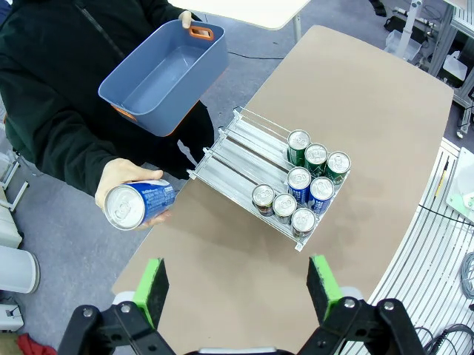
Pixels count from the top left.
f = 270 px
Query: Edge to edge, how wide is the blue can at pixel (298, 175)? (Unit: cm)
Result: 4.4 cm
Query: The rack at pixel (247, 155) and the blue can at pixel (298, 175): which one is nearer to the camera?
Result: the blue can
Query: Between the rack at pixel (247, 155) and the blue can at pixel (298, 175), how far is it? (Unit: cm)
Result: 22.5 cm
